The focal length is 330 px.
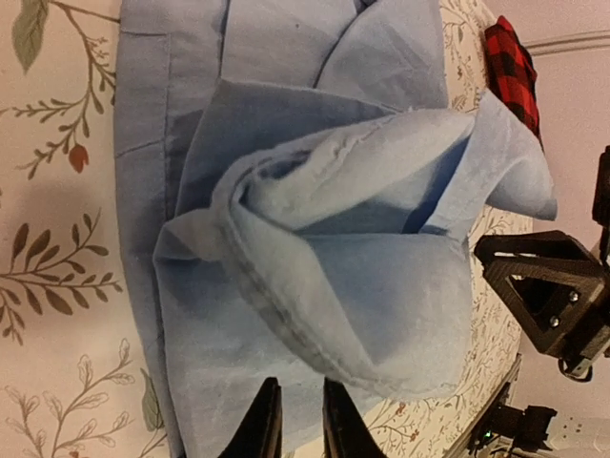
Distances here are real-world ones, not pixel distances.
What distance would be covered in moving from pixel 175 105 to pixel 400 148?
91 mm

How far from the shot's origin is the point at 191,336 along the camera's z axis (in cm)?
12.9

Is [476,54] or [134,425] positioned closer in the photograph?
[134,425]

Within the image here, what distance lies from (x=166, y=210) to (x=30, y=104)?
72 millimetres

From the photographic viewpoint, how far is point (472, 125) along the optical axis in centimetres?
14.5

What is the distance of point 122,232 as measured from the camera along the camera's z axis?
0.116 m

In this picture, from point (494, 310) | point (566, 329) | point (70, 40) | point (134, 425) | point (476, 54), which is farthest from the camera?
point (494, 310)

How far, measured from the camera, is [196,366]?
0.428ft

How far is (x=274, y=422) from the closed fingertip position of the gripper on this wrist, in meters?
0.027

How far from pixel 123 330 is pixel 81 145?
0.077m

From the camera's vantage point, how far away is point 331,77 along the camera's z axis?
0.536ft

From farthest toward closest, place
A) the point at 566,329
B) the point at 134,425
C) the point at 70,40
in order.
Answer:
1. the point at 566,329
2. the point at 134,425
3. the point at 70,40

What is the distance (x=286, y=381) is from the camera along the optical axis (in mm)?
159

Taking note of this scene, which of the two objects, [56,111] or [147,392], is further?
[147,392]

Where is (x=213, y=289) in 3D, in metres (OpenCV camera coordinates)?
(-0.037, 0.027, 0.132)

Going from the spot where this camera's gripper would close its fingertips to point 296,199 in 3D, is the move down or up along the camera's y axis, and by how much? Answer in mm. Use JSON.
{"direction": "up", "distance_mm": 59}

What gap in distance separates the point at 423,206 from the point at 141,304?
0.141m

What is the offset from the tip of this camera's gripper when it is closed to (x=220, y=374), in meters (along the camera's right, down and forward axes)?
(-0.038, 0.018, 0.043)

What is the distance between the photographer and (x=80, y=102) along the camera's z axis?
0.101m

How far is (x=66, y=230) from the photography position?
0.333ft

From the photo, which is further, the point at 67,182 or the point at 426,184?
the point at 426,184

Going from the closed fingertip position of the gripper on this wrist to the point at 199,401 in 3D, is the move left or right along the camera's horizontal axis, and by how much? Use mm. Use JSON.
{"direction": "left", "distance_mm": 48}

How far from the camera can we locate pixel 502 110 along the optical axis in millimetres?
153

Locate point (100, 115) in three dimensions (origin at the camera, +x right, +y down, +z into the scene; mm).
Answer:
(-79, -43, 107)

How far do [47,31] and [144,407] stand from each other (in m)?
0.168

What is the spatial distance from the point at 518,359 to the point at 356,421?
0.800 metres

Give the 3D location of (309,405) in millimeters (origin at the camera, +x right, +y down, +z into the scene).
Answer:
(4, 107, 173)
